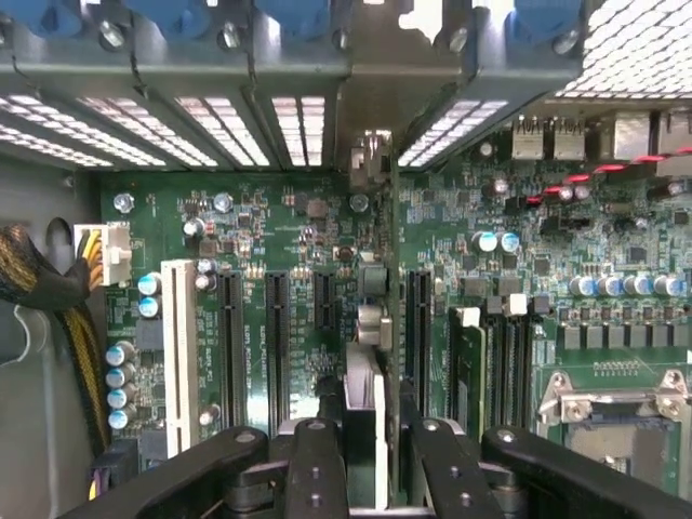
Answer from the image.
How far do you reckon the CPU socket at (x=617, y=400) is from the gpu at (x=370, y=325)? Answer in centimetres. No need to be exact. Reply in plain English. My estimate is 14 cm.
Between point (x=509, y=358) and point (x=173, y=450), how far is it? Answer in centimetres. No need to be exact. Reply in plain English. Somewhere around 15 cm.
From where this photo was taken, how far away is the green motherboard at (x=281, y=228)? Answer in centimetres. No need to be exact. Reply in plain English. 19 cm.
